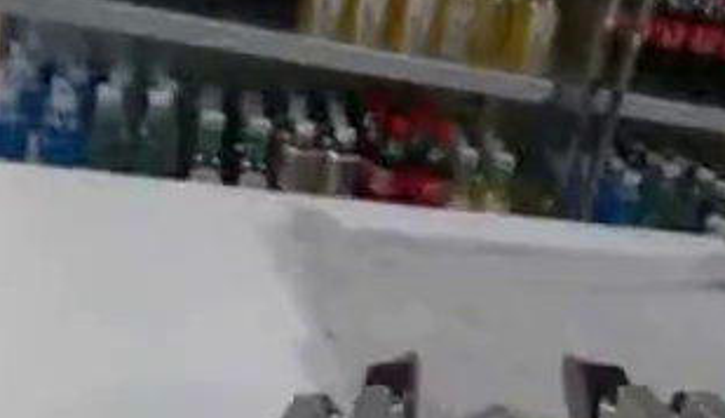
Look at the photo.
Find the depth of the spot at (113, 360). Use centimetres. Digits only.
30.9
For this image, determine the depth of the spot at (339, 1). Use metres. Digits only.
1.195
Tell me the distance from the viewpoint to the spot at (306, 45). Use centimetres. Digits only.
118.4
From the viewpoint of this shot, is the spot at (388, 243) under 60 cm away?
Yes
